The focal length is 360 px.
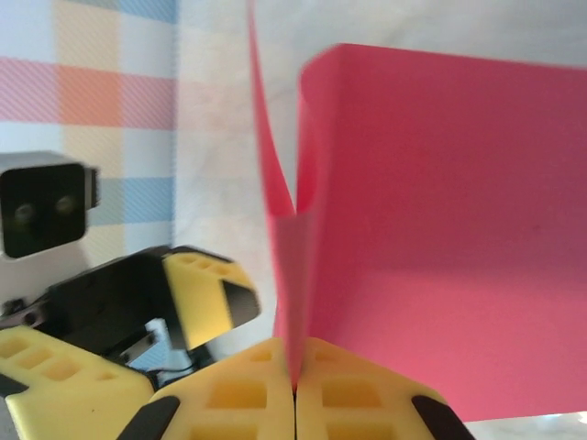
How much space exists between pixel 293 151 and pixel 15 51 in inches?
18.74

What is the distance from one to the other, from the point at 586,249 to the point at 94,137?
63.9 centimetres

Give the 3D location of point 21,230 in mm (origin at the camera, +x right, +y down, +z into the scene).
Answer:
(-118, 4, 158)

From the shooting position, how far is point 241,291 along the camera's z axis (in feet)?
0.621

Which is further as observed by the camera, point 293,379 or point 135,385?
point 135,385

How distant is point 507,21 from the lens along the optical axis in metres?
0.145

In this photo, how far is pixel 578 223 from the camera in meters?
0.131

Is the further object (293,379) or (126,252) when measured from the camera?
(126,252)

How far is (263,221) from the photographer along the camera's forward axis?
0.342 meters

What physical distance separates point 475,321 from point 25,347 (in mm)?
173

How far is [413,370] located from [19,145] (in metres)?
0.621

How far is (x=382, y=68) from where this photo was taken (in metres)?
0.166

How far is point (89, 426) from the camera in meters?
0.109

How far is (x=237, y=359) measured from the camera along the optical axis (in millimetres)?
77

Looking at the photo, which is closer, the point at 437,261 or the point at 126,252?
the point at 437,261

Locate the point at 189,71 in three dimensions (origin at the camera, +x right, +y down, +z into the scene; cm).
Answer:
(-14.0, -21.0, 50.5)

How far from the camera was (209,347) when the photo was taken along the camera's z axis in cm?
51.3

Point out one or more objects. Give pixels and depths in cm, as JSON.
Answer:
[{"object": "folded pink paper", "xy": [441, 229], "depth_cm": 15.6}]
